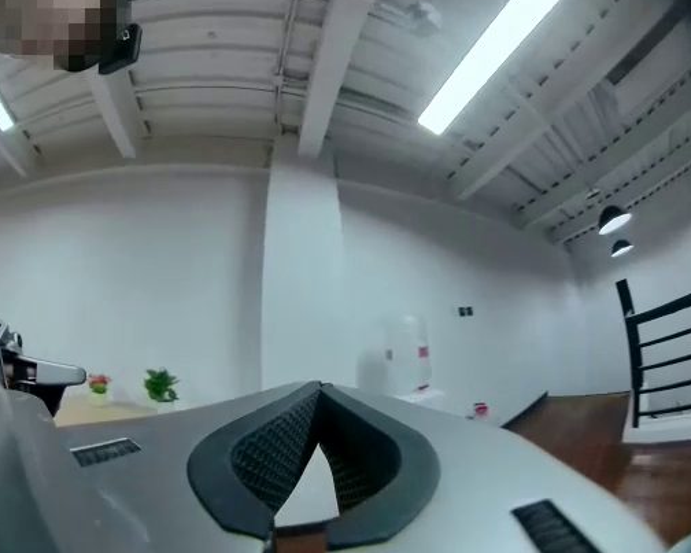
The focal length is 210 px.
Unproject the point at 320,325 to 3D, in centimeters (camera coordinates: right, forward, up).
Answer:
(-18.1, 146.2, -36.0)

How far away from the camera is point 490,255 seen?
3.017m

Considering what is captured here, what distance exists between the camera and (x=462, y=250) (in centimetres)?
278.9

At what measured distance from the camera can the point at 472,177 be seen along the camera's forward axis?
262.5 centimetres

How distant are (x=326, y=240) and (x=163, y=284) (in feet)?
4.915

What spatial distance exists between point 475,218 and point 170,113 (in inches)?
175.46

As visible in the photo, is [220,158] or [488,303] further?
[488,303]

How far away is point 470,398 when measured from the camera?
7.208 feet

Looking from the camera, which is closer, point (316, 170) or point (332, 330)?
point (332, 330)

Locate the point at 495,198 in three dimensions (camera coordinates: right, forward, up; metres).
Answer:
(2.835, 3.381, 1.450)

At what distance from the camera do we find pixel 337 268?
1.666 metres

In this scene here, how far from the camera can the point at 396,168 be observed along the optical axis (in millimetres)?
2713

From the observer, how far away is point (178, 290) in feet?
4.705

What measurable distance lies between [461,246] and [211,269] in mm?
3112

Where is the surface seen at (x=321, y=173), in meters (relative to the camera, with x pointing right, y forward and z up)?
(-0.227, 1.967, 1.050)

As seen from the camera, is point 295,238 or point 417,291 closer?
point 295,238

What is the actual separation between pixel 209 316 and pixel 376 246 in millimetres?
1792

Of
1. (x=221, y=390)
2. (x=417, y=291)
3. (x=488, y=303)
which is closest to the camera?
(x=221, y=390)

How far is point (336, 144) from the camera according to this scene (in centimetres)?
233.9

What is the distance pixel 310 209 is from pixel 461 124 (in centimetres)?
220.9

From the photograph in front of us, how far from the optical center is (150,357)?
118.0cm

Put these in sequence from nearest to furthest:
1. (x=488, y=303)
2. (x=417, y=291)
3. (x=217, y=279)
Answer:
(x=217, y=279) < (x=417, y=291) < (x=488, y=303)

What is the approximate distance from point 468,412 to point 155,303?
3580 millimetres
